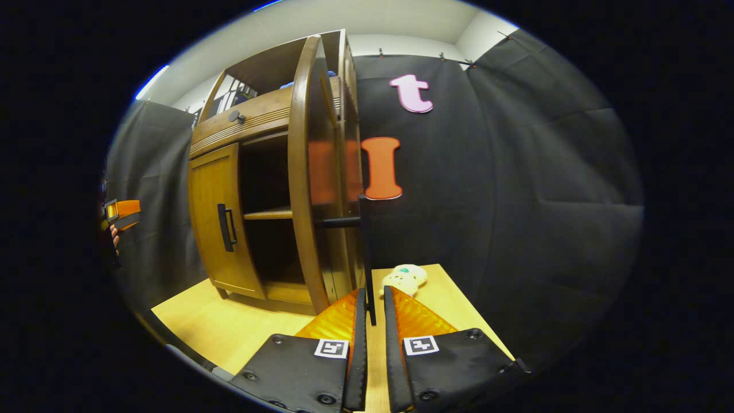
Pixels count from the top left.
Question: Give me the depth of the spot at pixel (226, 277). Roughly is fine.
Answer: 44 cm.

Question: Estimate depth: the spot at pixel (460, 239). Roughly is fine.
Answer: Depth: 81 cm.

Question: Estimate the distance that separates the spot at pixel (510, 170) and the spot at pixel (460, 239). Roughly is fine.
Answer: ~46 cm

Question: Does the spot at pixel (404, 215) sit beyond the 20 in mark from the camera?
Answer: yes

